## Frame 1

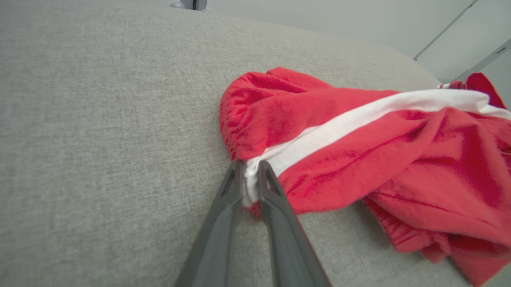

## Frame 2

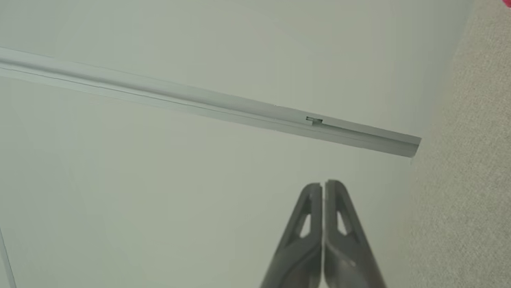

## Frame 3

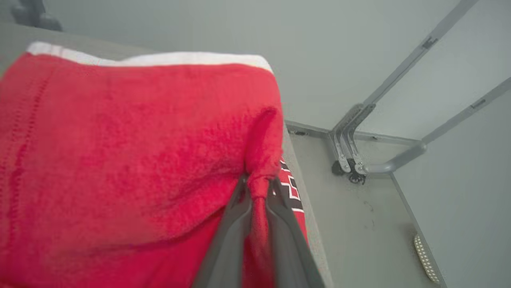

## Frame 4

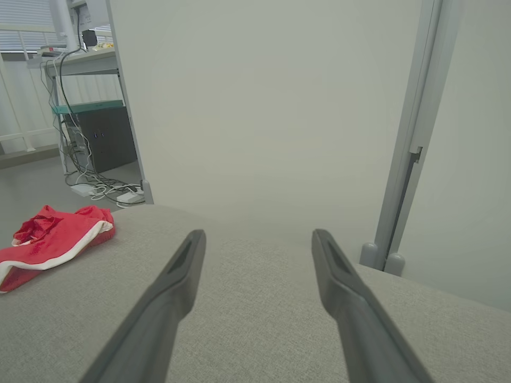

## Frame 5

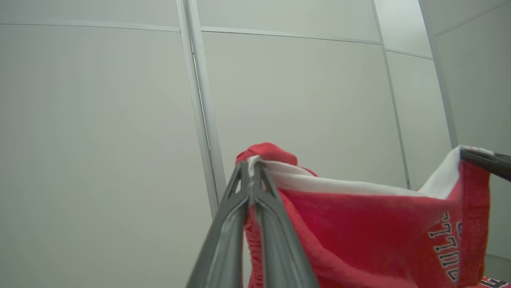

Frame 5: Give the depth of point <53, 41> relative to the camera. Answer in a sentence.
The distance between the lens and point <53, 41> is 0.527 m.
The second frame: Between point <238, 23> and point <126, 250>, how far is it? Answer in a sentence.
As the crow flies, point <126, 250> to point <238, 23> is 0.669 m.
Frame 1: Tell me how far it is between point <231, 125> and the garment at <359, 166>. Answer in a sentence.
distance from point <231, 125> to the garment at <359, 166> is roughly 0.076 m
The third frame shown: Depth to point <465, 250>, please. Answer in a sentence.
The image puts point <465, 250> at a depth of 0.559 m.
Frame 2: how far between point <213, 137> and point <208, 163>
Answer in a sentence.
A straight line from point <213, 137> to point <208, 163> would be 0.069 m long.
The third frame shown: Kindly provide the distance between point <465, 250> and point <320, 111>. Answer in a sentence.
Measured in 3D, the distance from point <465, 250> to point <320, 111> is 0.643 m.
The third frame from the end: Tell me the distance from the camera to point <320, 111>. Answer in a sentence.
Measured from the camera, point <320, 111> is 0.788 m away.
